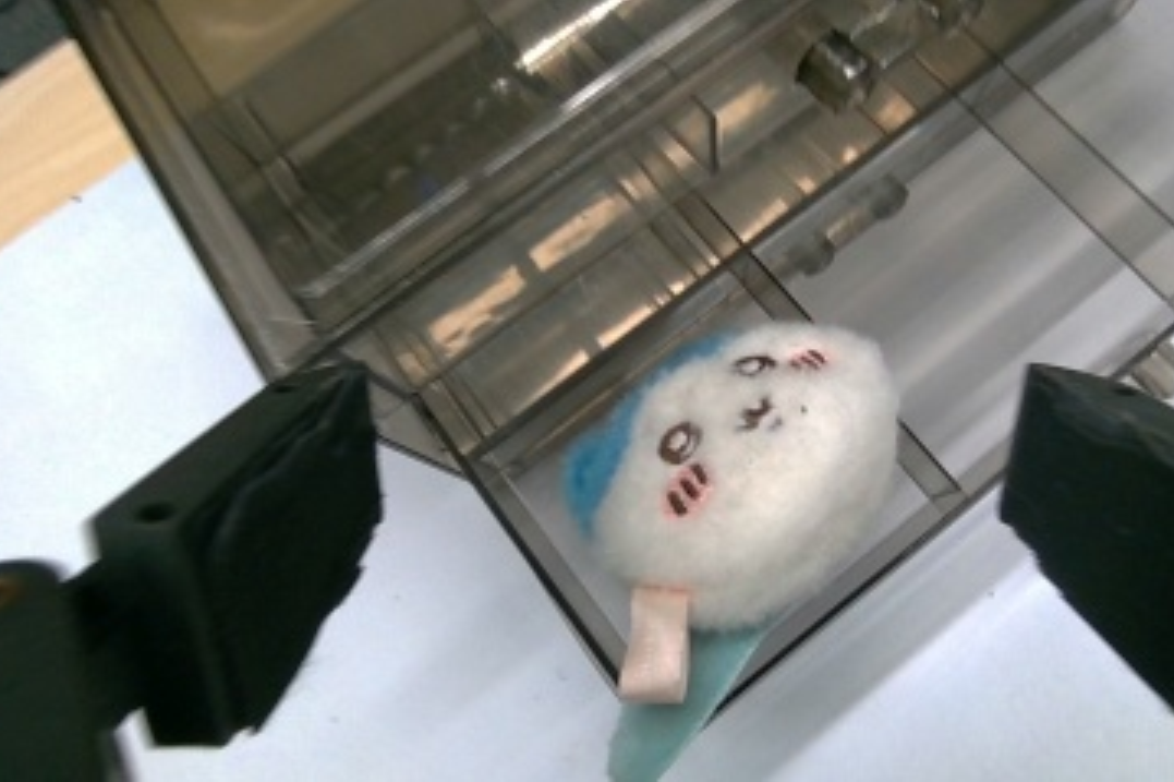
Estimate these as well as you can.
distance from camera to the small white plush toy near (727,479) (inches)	4.5
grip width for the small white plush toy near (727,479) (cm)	5.9
